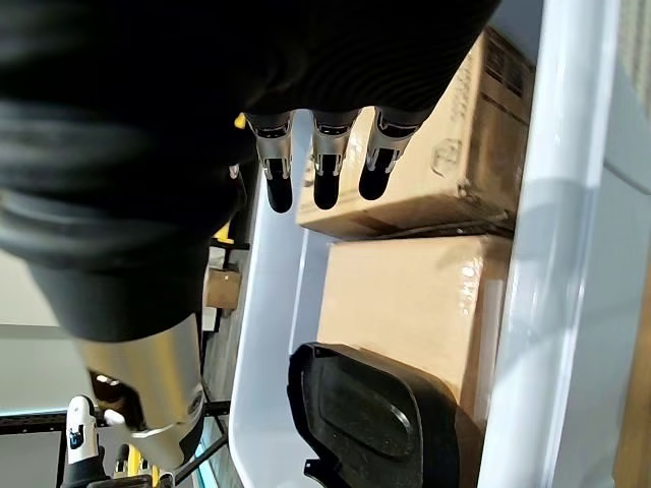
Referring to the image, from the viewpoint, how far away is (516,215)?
26.6 centimetres

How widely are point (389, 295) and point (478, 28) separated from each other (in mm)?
280

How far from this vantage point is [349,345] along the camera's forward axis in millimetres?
380

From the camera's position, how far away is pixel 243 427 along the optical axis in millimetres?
472

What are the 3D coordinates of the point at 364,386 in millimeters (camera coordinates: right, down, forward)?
(52, 122, 309)

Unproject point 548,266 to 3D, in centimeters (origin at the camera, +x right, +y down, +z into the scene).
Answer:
(10.9, 0.3, 14.8)

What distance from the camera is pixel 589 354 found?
26.4cm

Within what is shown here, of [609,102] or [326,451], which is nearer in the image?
[609,102]

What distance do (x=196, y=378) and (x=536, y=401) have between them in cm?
15.4

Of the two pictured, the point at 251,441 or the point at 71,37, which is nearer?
the point at 71,37

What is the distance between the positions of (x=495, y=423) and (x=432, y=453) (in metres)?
0.10

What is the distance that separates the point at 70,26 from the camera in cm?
3.7

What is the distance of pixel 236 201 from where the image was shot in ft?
0.22

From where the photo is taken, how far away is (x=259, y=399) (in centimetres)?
48.3

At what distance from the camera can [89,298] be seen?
0.06 metres

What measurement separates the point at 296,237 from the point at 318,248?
0.04 m

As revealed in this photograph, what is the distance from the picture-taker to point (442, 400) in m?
0.25

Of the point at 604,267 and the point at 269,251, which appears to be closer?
the point at 604,267

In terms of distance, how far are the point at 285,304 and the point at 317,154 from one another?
35.4 centimetres

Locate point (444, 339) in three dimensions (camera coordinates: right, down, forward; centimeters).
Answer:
(11.2, 6.6, 27.0)

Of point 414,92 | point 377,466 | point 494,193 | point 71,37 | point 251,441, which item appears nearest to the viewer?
point 71,37

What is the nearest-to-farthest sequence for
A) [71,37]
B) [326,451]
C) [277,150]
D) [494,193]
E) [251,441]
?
[71,37]
[277,150]
[494,193]
[326,451]
[251,441]

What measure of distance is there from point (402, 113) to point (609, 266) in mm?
275
